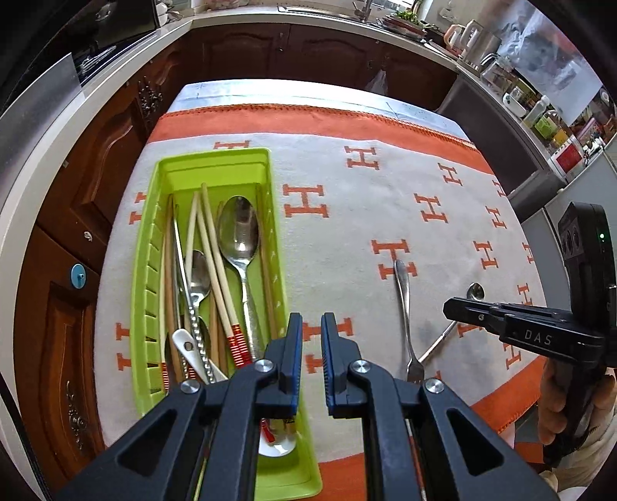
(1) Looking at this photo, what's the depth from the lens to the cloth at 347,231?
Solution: 245 millimeters
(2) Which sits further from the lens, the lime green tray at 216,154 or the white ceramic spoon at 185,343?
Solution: the lime green tray
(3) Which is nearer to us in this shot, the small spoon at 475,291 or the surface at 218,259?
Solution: the surface at 218,259
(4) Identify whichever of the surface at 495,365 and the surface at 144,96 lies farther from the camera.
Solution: the surface at 144,96
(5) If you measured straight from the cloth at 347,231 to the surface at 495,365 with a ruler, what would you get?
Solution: 261 millimeters
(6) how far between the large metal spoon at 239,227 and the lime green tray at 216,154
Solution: 83 millimeters
